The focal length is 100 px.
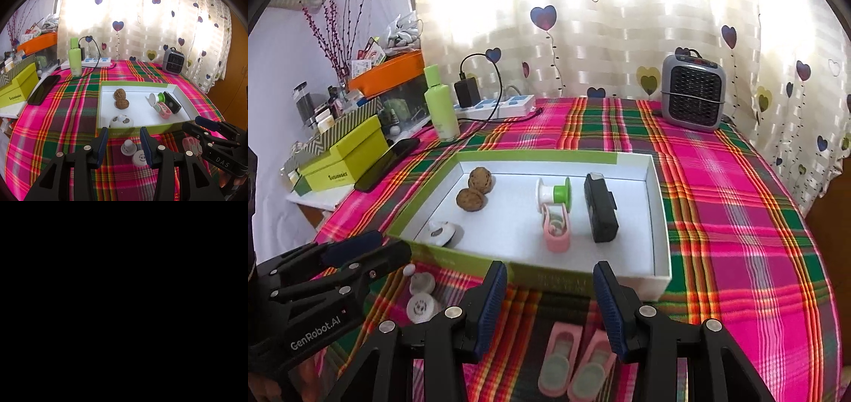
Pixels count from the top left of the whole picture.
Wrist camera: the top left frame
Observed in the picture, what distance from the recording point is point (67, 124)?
17.5cm

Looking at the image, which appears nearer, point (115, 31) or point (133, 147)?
point (133, 147)

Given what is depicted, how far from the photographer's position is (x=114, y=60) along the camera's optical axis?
1.594 ft

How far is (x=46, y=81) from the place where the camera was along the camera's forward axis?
10.36 inches

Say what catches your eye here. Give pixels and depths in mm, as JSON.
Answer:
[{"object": "tray", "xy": [139, 84], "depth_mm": 259}]

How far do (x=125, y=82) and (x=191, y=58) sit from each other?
26.29 inches

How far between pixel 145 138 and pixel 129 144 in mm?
46

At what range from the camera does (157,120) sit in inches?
8.15

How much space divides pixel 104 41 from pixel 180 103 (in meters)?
0.495

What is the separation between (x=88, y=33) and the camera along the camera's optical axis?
1.320 feet

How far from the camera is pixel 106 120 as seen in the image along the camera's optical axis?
0.193 m

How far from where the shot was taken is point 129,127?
14.6 cm

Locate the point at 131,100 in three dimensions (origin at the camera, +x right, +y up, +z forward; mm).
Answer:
(21, 14, 248)

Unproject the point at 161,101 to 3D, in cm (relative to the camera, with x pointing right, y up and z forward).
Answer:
(9.6, 1.0, 23.1)

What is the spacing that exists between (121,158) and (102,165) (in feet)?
0.109

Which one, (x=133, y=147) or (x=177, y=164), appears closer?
(x=177, y=164)

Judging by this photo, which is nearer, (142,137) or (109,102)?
(142,137)

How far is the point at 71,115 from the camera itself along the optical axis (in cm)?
19.2
